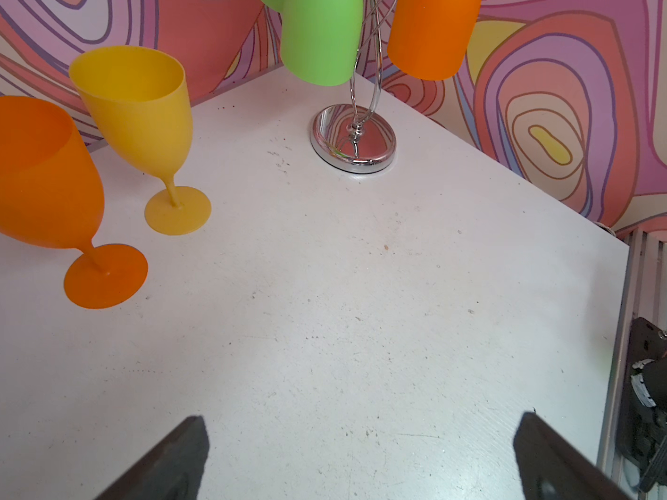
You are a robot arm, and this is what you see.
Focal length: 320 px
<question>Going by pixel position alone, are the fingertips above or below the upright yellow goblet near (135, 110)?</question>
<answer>In the shot, the fingertips are below the upright yellow goblet near (135, 110).</answer>
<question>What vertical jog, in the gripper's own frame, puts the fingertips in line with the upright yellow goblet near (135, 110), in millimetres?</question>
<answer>Move the gripper 72 millimetres up.</answer>
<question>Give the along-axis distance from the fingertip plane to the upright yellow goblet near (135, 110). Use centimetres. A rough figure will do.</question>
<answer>22 centimetres or so.</answer>
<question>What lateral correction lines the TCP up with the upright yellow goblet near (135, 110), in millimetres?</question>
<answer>175 millimetres left, roughly.</answer>
